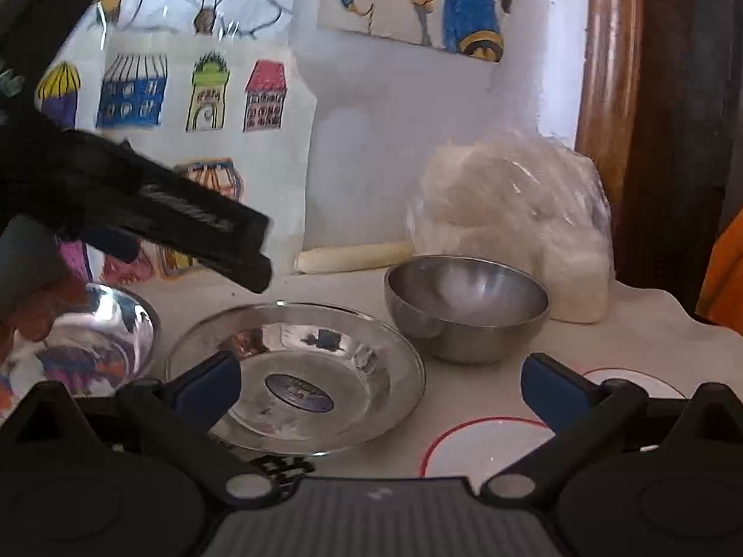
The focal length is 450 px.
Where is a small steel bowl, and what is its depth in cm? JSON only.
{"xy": [464, 309], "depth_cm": 35.4}
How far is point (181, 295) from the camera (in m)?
0.36
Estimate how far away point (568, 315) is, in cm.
38.2
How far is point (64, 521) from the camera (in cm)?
3.9
